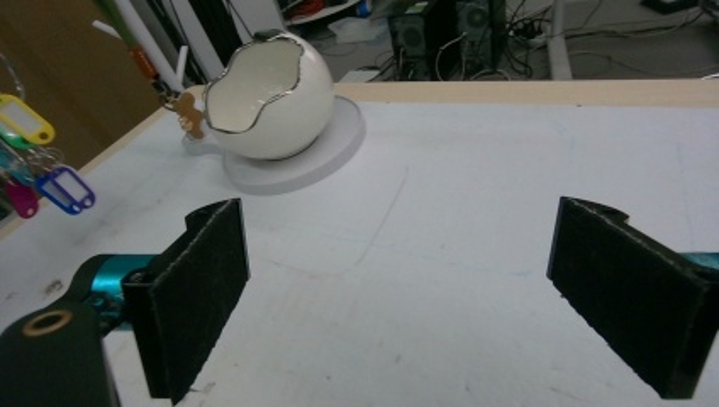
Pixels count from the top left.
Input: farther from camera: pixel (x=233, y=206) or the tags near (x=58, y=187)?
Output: The tags near (x=58, y=187).
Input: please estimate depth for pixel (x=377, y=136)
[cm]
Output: 39.7 cm.
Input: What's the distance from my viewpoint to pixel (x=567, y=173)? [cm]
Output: 29.1 cm.
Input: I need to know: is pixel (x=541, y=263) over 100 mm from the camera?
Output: Yes.
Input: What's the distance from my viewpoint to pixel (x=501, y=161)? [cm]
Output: 32.0 cm.
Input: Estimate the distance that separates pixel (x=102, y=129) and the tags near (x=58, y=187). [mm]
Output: 1629 mm.
